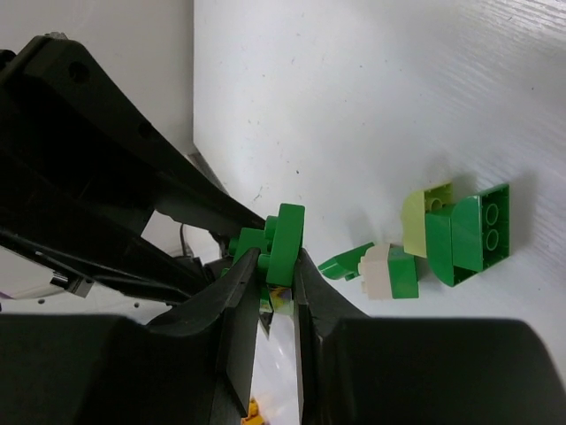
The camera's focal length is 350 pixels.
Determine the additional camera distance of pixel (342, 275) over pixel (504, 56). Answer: Roughly 0.120 m.
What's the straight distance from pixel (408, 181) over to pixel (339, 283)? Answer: Roughly 0.158 m.
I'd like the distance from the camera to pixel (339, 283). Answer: Roughly 0.385 m.
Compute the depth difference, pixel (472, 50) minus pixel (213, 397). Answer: Roughly 0.143 m.
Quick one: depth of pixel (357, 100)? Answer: Roughly 0.297 m.
